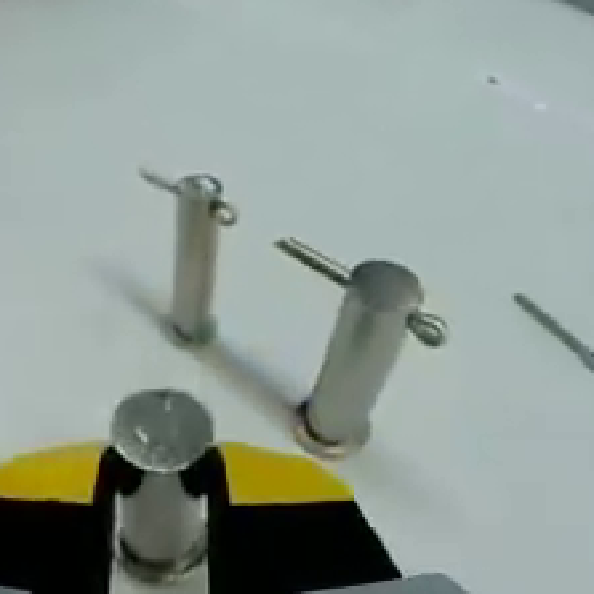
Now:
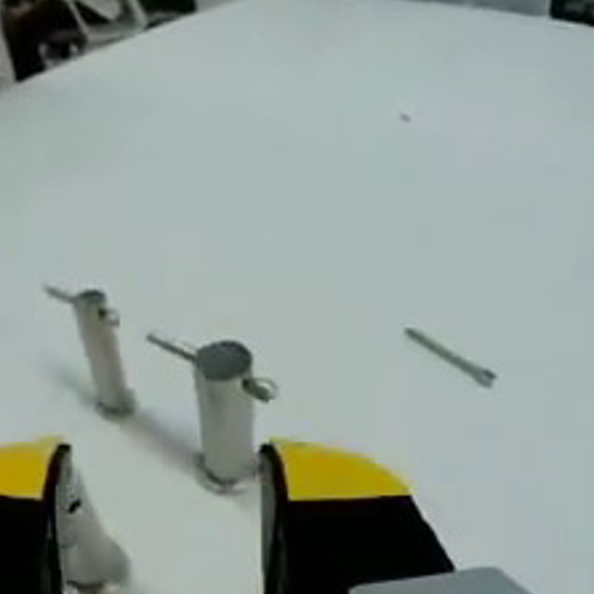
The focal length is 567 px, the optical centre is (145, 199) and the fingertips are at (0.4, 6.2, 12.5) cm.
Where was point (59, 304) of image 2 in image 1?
[156, 192]
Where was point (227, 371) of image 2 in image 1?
[386, 300]
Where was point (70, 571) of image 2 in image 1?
[134, 553]
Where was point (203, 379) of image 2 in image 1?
[357, 304]
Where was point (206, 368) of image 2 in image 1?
[364, 291]
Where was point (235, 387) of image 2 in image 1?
[394, 321]
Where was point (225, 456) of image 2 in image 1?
[337, 410]
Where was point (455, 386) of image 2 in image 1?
[561, 363]
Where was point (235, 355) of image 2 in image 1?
[398, 281]
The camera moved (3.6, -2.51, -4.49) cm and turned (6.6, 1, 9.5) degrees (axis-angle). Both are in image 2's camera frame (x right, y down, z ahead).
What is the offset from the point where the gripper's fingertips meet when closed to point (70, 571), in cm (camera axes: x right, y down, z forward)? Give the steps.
Match in image 1: (134, 553)
Lens distortion: too large to triangulate
Depth ≈ 15.8 cm
Right of the camera ≈ -2.5 cm
Down from the camera ≈ 12.4 cm
Offset = (right, down, depth) - fingertips = (-2.5, 12.4, 15.8) - (0.4, 6.2, 12.5) = (-2.9, 6.2, 3.3) cm
Between the fingers? no
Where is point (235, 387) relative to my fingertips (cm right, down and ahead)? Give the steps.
Match in image 1: (394, 321)
Lens distortion: too large to triangulate
Depth ≈ 16.6 cm
Right of the camera ≈ 2.8 cm
Down from the camera ≈ 5.8 cm
Offset = (right, down, depth) - fingertips = (2.8, 5.8, 16.6) - (0.4, 6.2, 12.5) = (2.4, -0.4, 4.1) cm
Between the fingers? no
